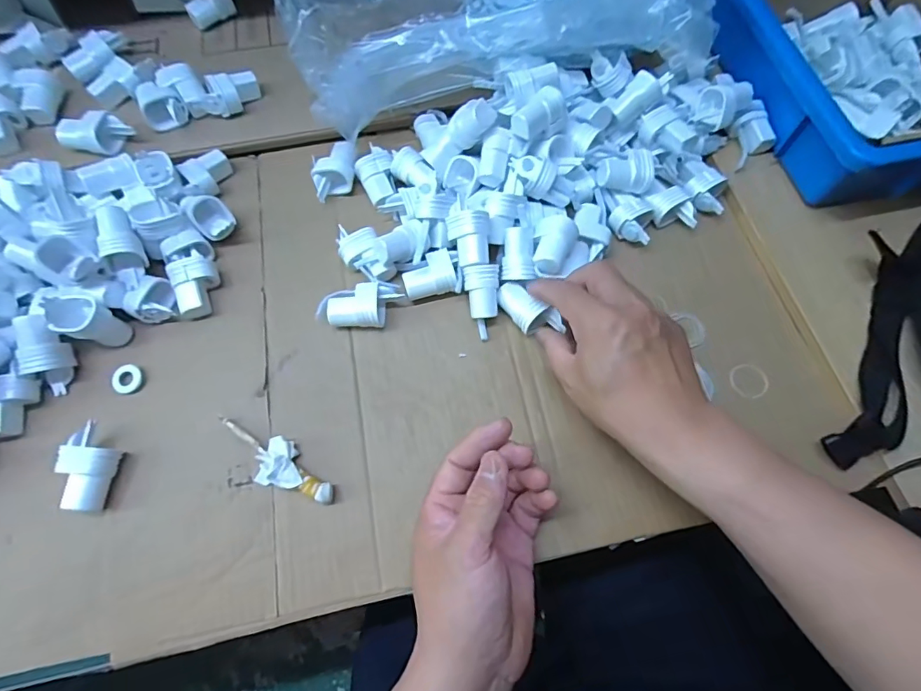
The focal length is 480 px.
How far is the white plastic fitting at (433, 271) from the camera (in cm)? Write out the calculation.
Edge pixels: (402, 280), (454, 268)
Physical span ≈ 4.6 cm
Apparent span = √((454 − 402)² + (280 − 268)²) = 53 px
Depth = focal length × physical span / apparent span = 480 × 4.6 / 53 = 41.7 cm
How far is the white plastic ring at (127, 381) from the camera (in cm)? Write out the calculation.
Edge pixels: (110, 379), (144, 379)
Physical span ≈ 2.7 cm
Apparent span = 144 − 110 = 34 px
Depth = focal length × physical span / apparent span = 480 × 2.7 / 34 = 38.1 cm
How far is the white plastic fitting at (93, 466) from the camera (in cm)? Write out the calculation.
Edge pixels: (89, 420), (89, 512)
Physical span ≈ 6.7 cm
Apparent span = 512 − 420 = 92 px
Depth = focal length × physical span / apparent span = 480 × 6.7 / 92 = 35.0 cm
